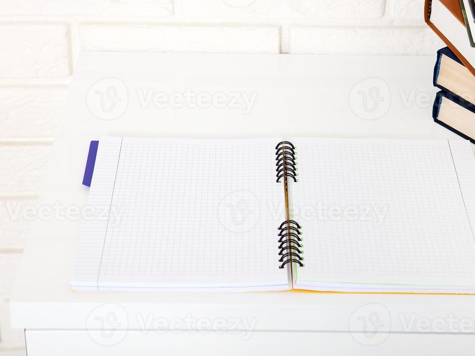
**From the camera, how far is the spot at x=64, y=187? No need to be exact.**
830 mm

**From the camera, how far is the open notebook seen at x=289, y=218? No need to be exact.**
791 mm

**From the camera, how far is the notebook page seen at x=392, y=217? No need to be exact.**
799 mm

